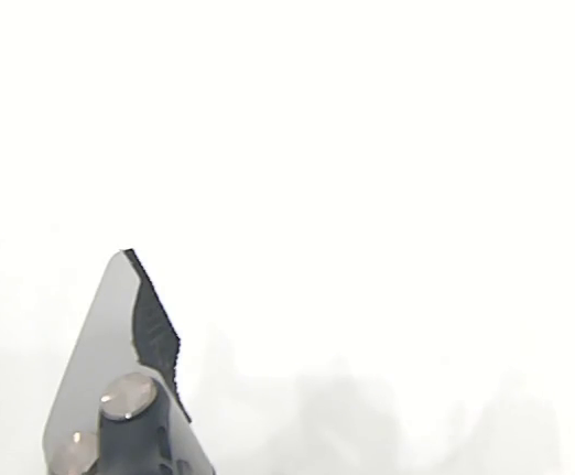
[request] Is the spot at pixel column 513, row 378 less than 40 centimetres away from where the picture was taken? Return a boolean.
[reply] True
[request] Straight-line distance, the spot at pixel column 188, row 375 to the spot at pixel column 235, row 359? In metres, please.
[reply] 0.015 metres.
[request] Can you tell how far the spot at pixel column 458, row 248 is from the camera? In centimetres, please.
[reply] 21.1 centimetres.
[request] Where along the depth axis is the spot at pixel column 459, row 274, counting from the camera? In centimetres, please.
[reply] 20.5 centimetres.
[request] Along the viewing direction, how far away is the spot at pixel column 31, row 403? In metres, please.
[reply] 0.199 metres.
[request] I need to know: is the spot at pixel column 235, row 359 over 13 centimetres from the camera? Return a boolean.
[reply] True
